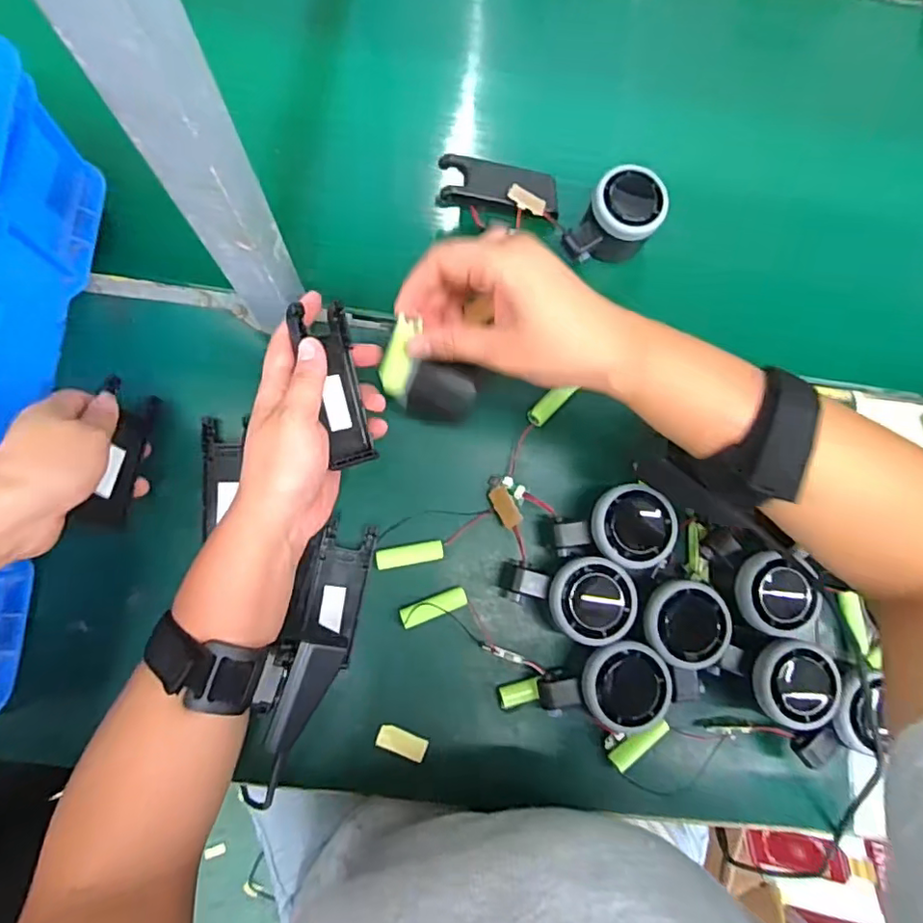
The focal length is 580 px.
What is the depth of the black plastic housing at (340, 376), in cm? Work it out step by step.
Edge pixels: (299, 302), (342, 470)
Real size ≈ 11.1 cm
Size in the image = √((342 - 299)² + (470 - 302)²) = 173 px
Depth = focal length × real size / size in the image = 580 × 11.1 / 173 = 37.2 cm
